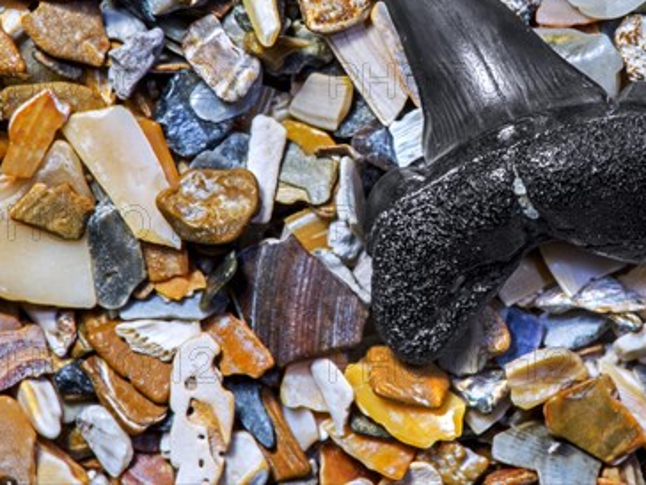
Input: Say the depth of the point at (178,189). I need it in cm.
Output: Around 14.3 centimetres
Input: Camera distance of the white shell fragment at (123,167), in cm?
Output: Around 14.4 centimetres
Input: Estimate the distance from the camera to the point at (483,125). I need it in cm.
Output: Around 13.8 centimetres
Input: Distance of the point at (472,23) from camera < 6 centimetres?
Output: No
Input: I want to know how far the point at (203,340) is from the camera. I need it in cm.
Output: Around 14.6 centimetres
